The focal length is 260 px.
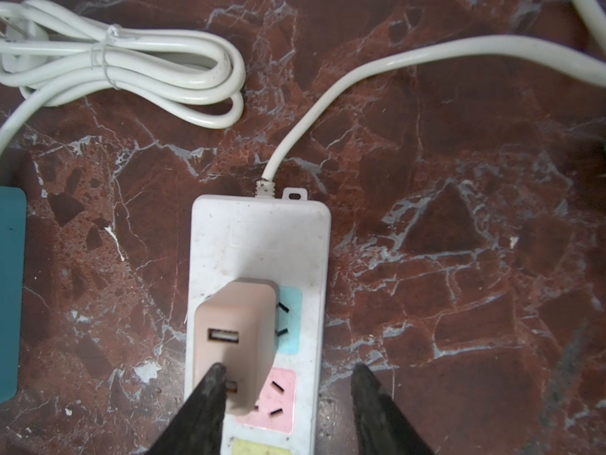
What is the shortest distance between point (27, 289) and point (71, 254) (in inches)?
1.94

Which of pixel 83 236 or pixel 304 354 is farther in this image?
pixel 83 236

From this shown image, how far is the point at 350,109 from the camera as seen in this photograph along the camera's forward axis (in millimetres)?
163

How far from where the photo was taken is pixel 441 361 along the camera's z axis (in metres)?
0.162

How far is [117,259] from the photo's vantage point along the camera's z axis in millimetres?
180

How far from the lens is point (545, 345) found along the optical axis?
0.514 feet

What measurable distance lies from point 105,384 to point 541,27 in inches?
13.98

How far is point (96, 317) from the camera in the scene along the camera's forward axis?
183 mm

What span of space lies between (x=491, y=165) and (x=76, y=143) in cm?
28.0

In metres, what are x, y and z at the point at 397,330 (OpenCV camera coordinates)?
(0.058, 0.060, 0.163)

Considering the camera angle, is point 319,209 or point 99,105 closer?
point 319,209

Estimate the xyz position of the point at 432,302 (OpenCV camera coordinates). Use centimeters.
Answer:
(7.8, 4.3, 16.1)

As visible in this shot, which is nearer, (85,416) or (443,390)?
(443,390)

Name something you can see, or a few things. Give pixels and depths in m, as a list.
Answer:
- peach plug (236, 334): 0.094 m
- white power strip (258, 236): 0.138 m

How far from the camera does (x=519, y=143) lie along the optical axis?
0.155 m

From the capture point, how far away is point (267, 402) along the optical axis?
0.140 meters

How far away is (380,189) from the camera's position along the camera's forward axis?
6.38 inches

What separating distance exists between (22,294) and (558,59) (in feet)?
1.242
